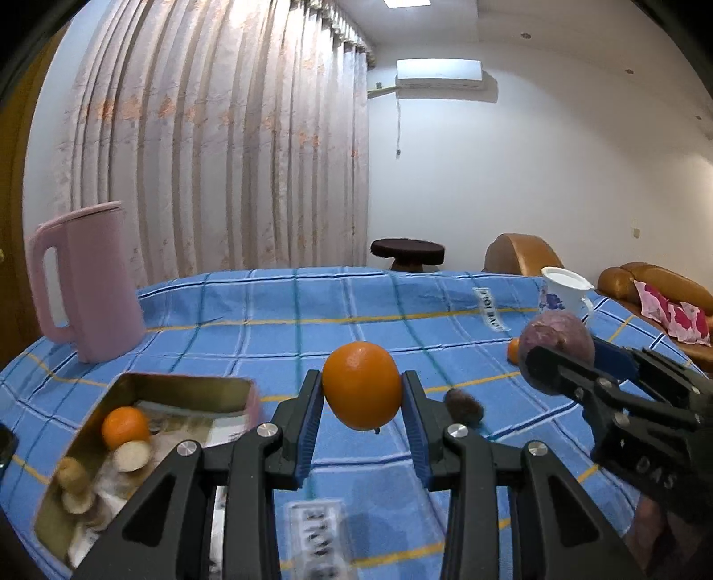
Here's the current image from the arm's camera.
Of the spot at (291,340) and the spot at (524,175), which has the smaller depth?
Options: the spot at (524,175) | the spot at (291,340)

the spot at (291,340)

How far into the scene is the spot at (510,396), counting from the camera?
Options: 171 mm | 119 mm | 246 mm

246 mm

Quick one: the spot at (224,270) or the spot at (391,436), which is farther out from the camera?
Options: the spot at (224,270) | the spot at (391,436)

the spot at (224,270)

